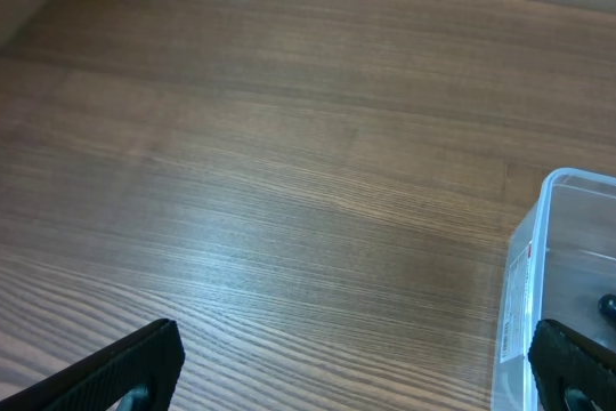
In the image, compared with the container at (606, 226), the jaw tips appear lower.
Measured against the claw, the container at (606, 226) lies right.
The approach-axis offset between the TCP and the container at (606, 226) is 19cm.
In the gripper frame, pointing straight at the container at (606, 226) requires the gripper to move down.
